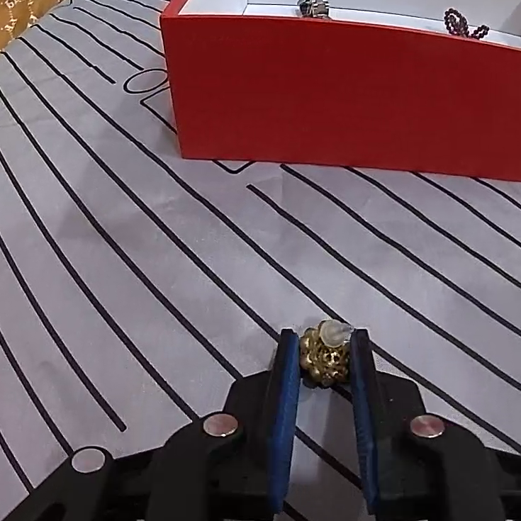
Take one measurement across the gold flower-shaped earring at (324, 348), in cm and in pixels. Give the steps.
Physical span ≈ 2.0 cm
Opposite edges: (321, 387), (327, 319)
Span in pixels = √((327 - 321)² + (387 - 319)²) = 68 px
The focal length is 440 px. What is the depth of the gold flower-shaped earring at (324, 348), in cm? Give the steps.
Depth = focal length · physical span / span in pixels = 440 · 2.0 / 68 = 12.9 cm
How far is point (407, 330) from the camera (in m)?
0.136
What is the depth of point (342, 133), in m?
0.167
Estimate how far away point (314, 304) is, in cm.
14.0
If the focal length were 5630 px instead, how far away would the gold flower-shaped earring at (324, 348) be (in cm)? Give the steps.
Depth = focal length · physical span / span in pixels = 5630 · 2.0 / 68 = 165.6 cm
